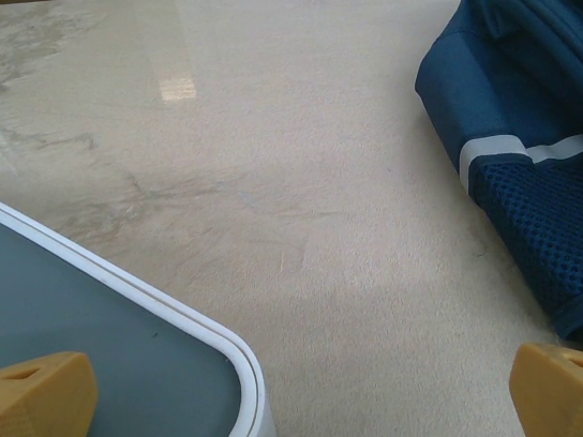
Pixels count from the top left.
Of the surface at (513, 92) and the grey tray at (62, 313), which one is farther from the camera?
That's the surface at (513, 92).
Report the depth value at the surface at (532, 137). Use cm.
It's roughly 18.9 cm from the lens.
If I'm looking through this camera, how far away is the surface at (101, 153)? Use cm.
Somewhere near 24.0 cm.
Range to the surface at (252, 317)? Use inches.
The depth is 6.9 in.
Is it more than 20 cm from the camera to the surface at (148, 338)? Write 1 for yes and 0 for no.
0
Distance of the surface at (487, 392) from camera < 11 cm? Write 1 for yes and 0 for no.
0
